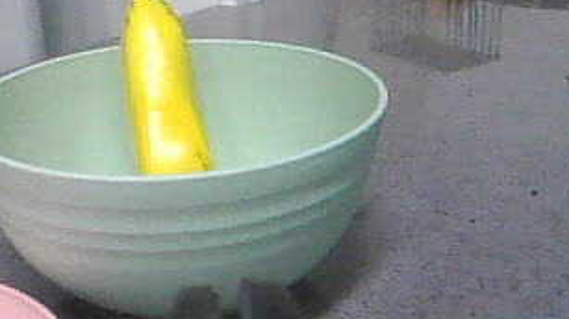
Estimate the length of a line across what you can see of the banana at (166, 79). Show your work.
Actual size ≈ 3.5 cm
Edges: (126, 88), (192, 74)
Apparent size = √((192 − 126)² + (88 − 74)²) = 67 px
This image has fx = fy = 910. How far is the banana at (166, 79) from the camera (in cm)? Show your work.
Depth = focal length × actual size / apparent size = 910 × 3.5 / 67 = 47.5 cm
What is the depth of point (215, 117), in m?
0.51
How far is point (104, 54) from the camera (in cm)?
50.8
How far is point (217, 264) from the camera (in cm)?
36.4
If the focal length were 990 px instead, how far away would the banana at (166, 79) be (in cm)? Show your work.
Depth = focal length × actual size / apparent size = 990 × 3.5 / 67 = 51.7 cm
